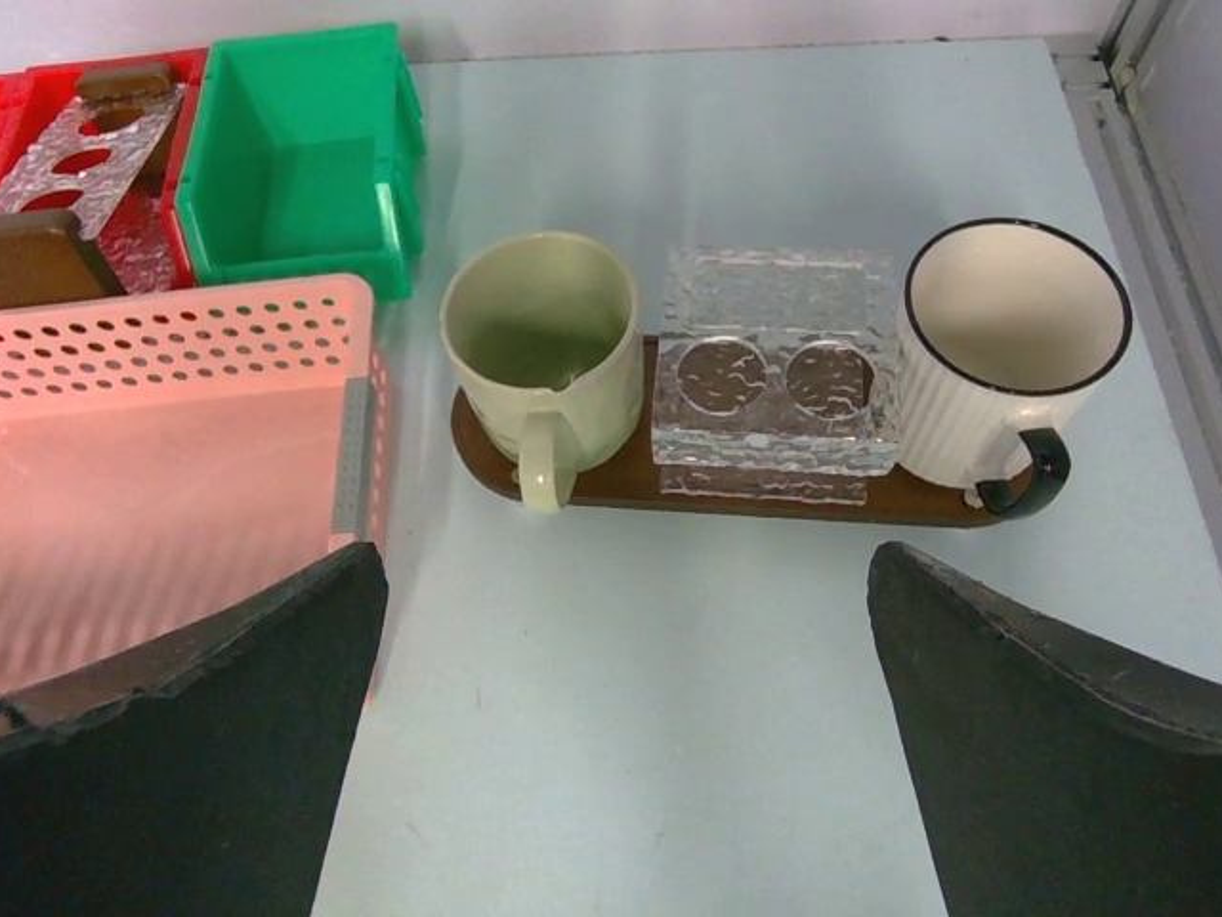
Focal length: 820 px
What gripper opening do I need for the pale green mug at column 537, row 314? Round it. 0.08 meters
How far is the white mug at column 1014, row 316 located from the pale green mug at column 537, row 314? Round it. 0.22 meters
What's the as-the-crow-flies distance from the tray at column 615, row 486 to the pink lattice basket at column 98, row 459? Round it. 0.30 meters
